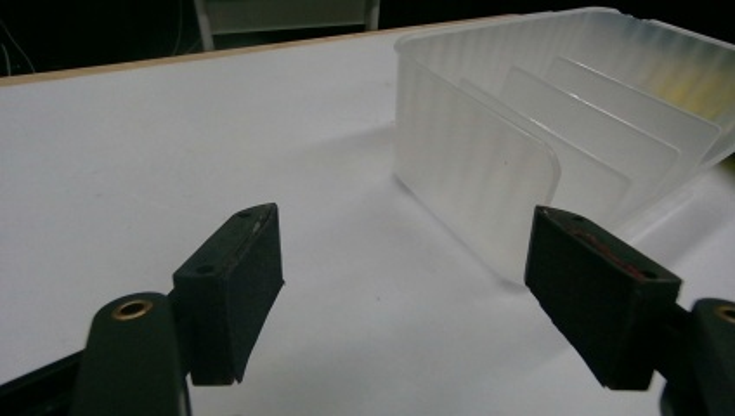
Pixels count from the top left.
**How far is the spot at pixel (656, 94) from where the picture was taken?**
around 297 mm

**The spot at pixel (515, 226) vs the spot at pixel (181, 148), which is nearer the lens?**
the spot at pixel (515, 226)

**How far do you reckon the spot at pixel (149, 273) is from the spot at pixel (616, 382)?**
around 201 mm

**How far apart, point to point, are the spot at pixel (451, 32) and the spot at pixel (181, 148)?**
around 202 mm

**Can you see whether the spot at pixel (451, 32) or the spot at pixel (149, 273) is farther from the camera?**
the spot at pixel (451, 32)

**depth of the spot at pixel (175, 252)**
around 204 mm

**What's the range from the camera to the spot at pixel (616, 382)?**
around 74 mm

